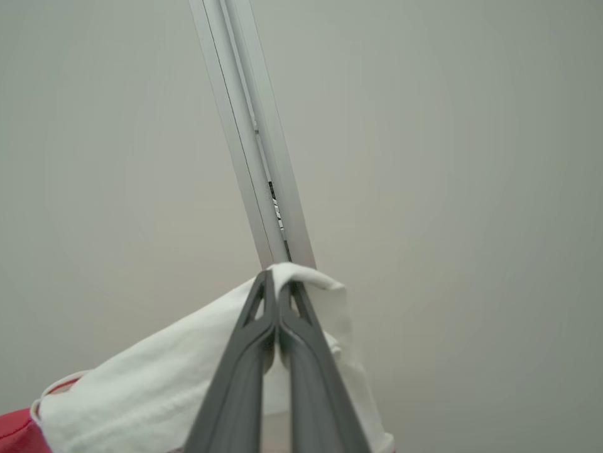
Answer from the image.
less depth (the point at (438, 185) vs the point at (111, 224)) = point at (438, 185)
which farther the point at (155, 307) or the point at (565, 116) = point at (155, 307)
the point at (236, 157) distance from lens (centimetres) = 42
